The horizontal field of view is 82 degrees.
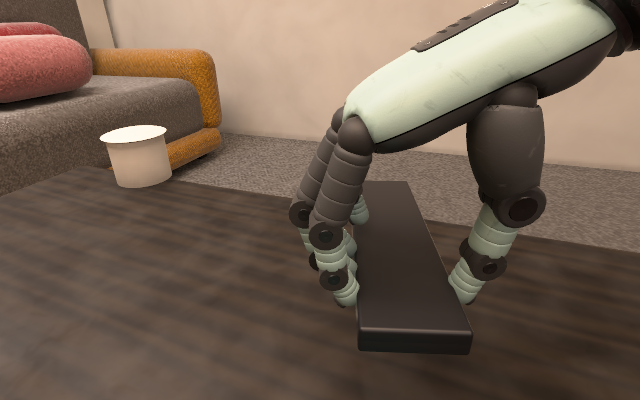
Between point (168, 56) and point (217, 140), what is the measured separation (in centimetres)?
51.1

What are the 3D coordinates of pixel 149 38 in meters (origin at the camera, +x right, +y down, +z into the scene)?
(-1.198, -1.134, 2.603)

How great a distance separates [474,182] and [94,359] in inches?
69.63

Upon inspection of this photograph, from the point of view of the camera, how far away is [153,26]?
2.550 metres

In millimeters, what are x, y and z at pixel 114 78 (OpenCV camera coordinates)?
(-1141, -675, 2058)

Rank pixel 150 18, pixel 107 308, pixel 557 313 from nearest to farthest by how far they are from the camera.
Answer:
1. pixel 557 313
2. pixel 107 308
3. pixel 150 18

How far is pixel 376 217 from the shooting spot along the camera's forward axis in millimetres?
258

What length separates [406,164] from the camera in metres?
2.023

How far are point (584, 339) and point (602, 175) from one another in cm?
194.3

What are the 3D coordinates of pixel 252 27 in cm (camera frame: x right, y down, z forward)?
(-41.6, -106.3, 228.3)

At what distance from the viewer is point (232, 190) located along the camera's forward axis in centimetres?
55.9

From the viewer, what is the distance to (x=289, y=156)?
7.194 feet

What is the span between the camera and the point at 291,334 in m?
0.301

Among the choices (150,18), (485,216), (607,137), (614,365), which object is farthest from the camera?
(150,18)

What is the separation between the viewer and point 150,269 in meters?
0.386

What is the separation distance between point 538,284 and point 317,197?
0.287 metres

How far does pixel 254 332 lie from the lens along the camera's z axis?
0.304 meters

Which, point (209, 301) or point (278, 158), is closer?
point (209, 301)

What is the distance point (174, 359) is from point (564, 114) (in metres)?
2.136

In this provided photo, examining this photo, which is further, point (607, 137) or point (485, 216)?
point (607, 137)

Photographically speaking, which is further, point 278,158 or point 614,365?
point 278,158

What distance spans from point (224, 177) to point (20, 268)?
1555 millimetres

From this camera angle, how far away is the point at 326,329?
12.00 inches
